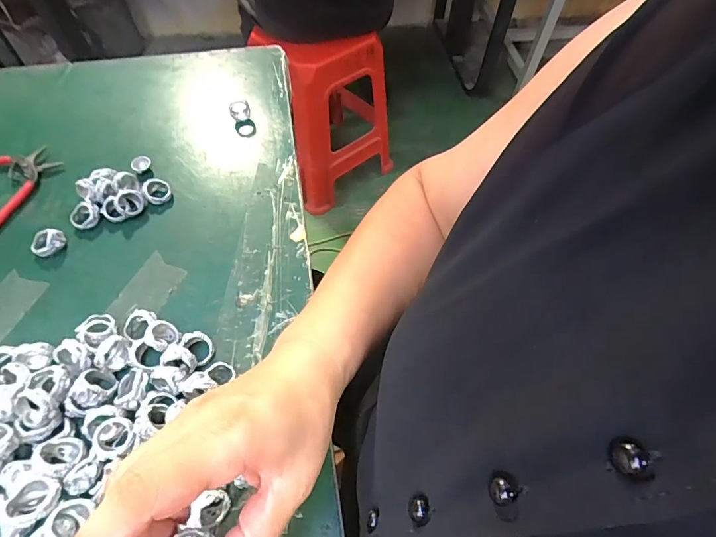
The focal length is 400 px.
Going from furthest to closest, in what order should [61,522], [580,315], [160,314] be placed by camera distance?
[160,314]
[61,522]
[580,315]

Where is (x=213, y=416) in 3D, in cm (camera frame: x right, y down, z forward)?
(-6.3, 6.4, 17.3)

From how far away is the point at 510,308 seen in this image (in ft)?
0.578

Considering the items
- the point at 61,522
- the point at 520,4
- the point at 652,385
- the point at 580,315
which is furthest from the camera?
the point at 520,4

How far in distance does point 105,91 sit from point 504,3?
72.16 inches

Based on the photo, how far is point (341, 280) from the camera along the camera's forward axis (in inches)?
10.76

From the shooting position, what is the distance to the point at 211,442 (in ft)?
0.529

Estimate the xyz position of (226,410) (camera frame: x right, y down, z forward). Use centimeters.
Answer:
(-5.8, 6.3, 17.6)

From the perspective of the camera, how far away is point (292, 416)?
18.9 centimetres

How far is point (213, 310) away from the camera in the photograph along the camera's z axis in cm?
35.0

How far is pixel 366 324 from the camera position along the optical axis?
0.831 feet

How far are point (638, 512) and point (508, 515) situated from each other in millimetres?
44

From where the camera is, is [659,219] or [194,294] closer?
[659,219]

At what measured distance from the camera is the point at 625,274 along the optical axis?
150mm

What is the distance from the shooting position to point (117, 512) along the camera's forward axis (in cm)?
13.9

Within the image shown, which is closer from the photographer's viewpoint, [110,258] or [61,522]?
[61,522]

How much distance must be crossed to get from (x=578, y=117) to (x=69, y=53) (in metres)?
2.043

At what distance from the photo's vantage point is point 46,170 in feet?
1.418

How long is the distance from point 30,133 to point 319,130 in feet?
2.632

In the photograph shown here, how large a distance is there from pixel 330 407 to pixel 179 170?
343 millimetres

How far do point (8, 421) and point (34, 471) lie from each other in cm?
4.7

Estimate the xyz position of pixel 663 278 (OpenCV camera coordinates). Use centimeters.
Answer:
(10.9, 0.4, 14.2)

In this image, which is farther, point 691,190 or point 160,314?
point 160,314
